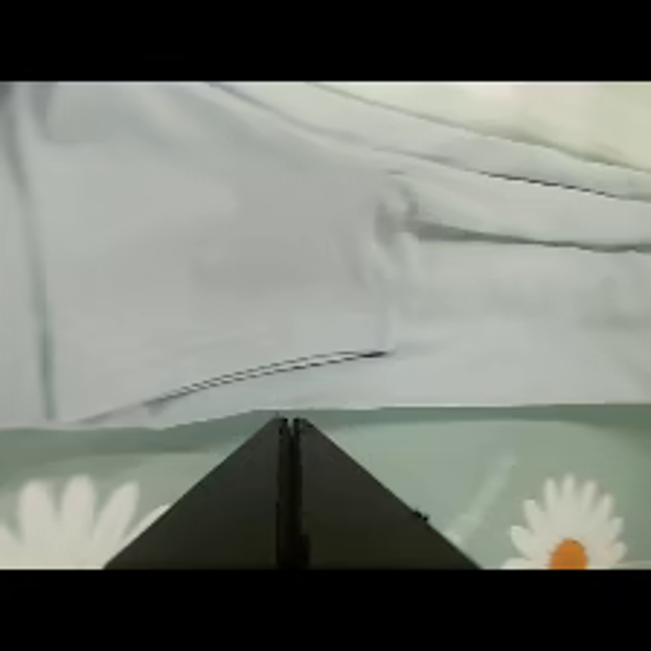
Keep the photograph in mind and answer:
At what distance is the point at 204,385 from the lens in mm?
328

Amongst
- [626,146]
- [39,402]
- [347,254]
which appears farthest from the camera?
[626,146]

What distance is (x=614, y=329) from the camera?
1.599 feet

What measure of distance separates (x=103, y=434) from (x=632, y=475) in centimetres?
36.9

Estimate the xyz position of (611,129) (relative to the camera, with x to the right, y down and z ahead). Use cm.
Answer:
(22.0, -14.8, 49.8)

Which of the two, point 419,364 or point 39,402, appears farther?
point 419,364

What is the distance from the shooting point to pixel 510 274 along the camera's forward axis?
43.8 centimetres

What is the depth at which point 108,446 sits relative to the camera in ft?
0.989

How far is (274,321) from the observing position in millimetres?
350

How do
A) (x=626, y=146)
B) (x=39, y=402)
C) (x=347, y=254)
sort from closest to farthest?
(x=39, y=402)
(x=347, y=254)
(x=626, y=146)

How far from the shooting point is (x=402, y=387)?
389mm

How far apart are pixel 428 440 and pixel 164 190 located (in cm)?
19.9

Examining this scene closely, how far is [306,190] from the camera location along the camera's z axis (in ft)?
1.197

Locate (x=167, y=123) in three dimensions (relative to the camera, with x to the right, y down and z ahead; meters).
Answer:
(-0.064, -0.100, 0.327)

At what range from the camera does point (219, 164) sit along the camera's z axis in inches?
13.39

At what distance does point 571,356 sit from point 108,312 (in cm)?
30.7

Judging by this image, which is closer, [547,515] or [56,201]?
[56,201]

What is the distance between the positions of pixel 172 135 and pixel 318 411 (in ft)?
0.503

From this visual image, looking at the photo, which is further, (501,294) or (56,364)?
(501,294)

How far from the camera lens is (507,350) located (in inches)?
17.05

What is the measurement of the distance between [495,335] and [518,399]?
0.044 meters

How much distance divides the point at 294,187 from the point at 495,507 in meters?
0.224

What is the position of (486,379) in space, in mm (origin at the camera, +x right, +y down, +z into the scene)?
(111, 26, 423)
